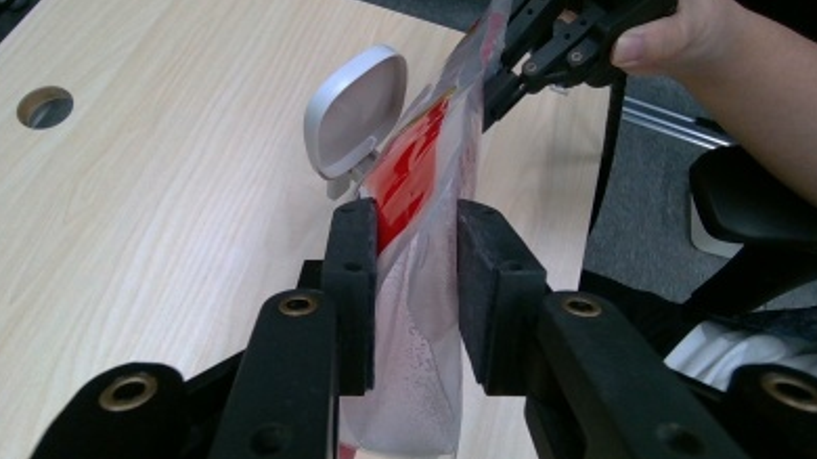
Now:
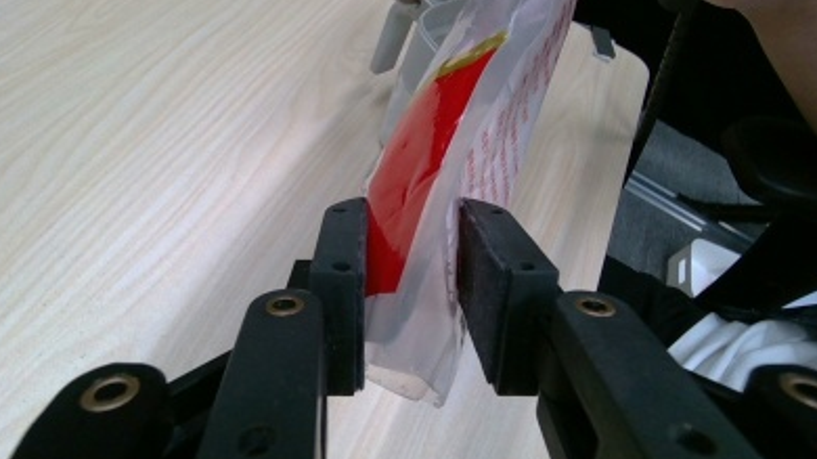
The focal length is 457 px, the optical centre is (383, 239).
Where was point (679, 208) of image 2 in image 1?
[701, 134]
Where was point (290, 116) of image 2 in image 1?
[267, 254]
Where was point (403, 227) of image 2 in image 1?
moved
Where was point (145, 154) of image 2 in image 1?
[154, 329]
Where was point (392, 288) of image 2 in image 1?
moved
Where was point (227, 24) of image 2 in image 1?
[195, 168]
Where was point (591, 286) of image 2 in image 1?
hidden
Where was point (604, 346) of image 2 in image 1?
on the gripper
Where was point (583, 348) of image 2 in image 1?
on the gripper
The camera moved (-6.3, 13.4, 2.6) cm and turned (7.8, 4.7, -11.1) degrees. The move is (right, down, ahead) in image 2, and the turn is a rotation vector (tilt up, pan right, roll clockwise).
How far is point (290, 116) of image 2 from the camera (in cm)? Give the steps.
In image 1: (267, 254)
Lens distortion: small
Without the rotation = (267, 254) rotated by (-7.8, -4.7, 11.1) degrees = (218, 290)
Disparity in y = 290 − 116 = 174 px
Pixels from centre = 290 − 239 = 51 px
Depth = (focal length × move down − pixels from centre × move ahead) / disparity = (457 × 13.4 − 51 × 2.6) / 174 = (6123.8 − 132.6) / 174 = 5991.2 / 174 = 34.4 cm
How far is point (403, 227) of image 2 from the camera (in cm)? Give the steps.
In image 1: it moved, so can't triangulate
Depth ≈ 10.8 cm
